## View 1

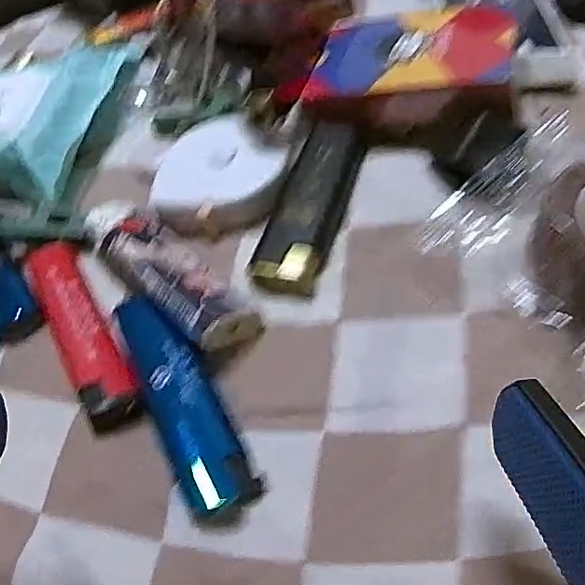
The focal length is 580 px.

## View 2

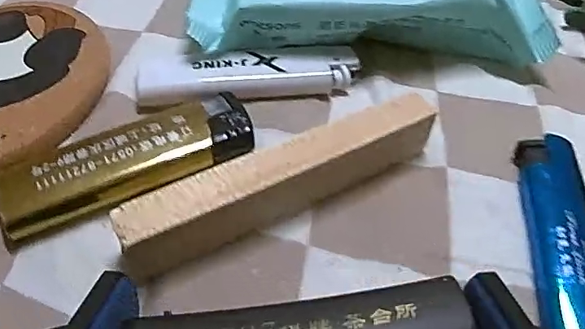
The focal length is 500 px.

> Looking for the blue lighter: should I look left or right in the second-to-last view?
left
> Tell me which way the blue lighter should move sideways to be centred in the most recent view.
left
